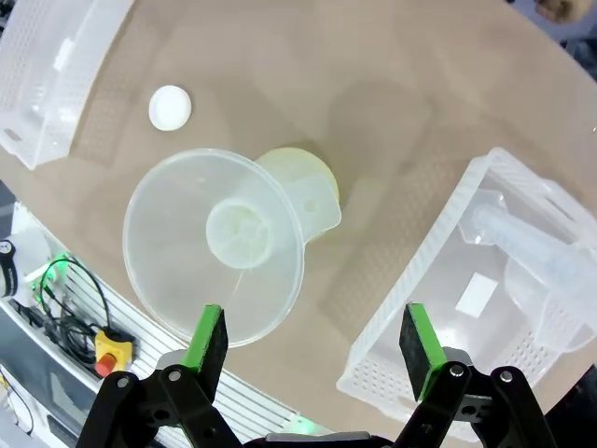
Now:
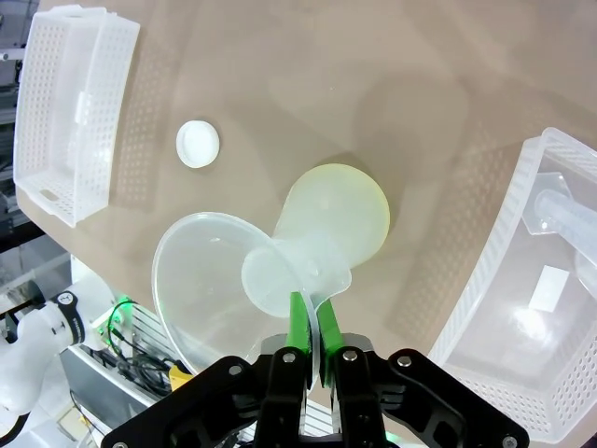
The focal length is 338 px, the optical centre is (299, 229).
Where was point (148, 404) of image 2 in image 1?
[70, 369]
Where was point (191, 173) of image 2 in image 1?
[158, 135]
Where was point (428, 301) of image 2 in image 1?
[362, 290]
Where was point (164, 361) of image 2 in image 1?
[91, 326]
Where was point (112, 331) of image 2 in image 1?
[44, 288]
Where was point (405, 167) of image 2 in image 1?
[359, 163]
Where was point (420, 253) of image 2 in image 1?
[360, 243]
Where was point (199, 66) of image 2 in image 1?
[188, 36]
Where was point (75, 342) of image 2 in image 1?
[6, 293]
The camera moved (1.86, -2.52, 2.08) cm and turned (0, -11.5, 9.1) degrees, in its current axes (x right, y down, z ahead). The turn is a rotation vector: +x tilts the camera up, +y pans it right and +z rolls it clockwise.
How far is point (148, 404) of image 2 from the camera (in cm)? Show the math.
Match in image 1: (70, 369)
Lens distortion: too large to triangulate
Estimated depth: about 72.2 cm
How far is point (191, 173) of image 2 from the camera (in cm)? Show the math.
Match in image 1: (158, 135)
Lens distortion: too large to triangulate
Estimated depth: about 38.6 cm
